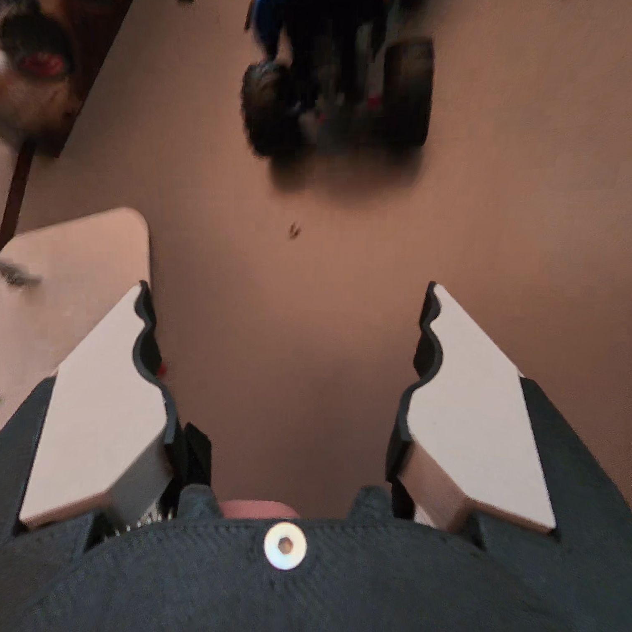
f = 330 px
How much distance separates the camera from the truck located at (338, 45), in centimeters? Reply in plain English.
The camera sees the truck located at (338, 45) at a depth of 17.0 centimeters.
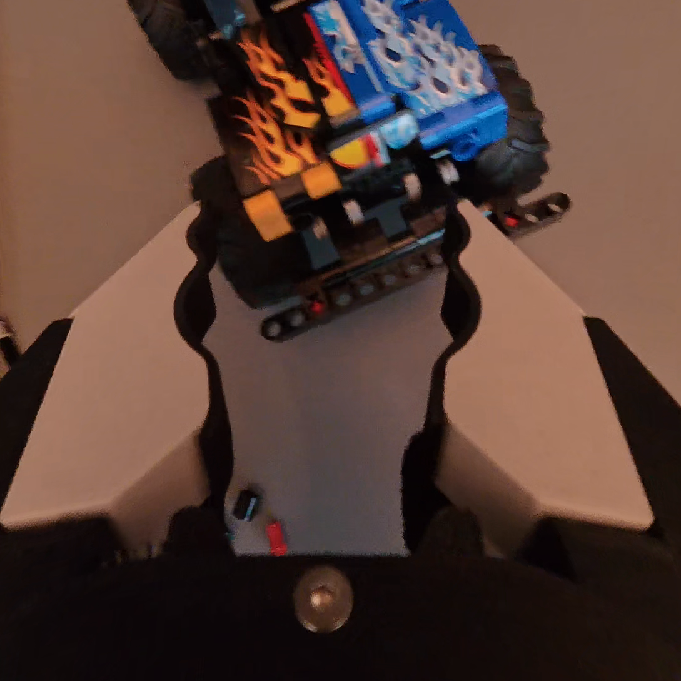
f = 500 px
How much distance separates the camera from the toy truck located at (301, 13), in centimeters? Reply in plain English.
The camera sees the toy truck located at (301, 13) at a depth of 11.9 centimeters.
